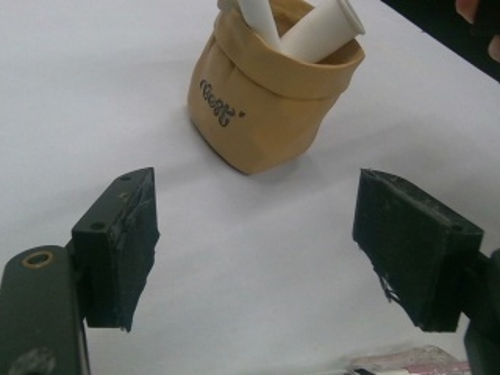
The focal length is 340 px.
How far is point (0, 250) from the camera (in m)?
0.14
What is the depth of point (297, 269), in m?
0.17
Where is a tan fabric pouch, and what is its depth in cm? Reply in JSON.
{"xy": [261, 96], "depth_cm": 16.4}
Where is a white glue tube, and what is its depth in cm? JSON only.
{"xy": [330, 27], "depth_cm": 16.6}
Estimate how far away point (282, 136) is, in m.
0.18
